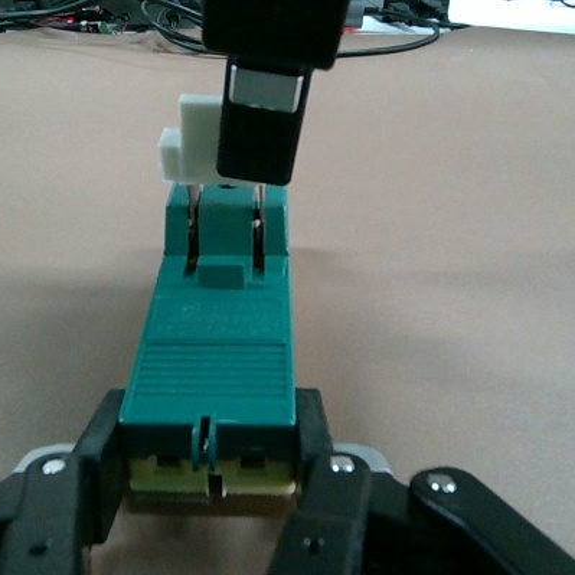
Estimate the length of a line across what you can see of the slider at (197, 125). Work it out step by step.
Actual span ≈ 2.7 cm
Edges: (196, 95), (199, 183)
Span in the image = √((199 - 196)² + (183 - 95)²) = 88 px
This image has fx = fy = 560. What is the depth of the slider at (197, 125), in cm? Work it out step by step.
Distance = focal length · actual span / span in the image = 560 · 2.7 / 88 = 17.2 cm
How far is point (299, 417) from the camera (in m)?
0.14
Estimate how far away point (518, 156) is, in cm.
32.6
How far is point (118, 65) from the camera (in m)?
0.50
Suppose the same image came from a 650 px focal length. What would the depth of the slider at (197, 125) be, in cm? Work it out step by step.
Distance = focal length · actual span / span in the image = 650 · 2.7 / 88 = 19.9 cm
